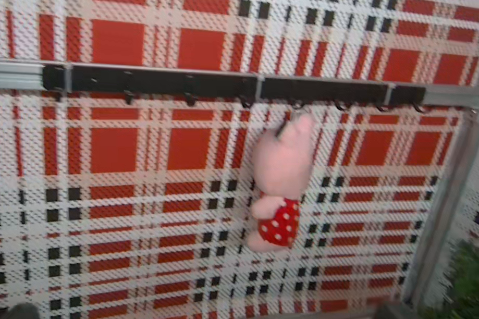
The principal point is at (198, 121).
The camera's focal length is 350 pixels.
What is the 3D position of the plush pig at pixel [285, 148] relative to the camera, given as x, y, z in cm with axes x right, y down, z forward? (11.2, 3.4, 49.3)
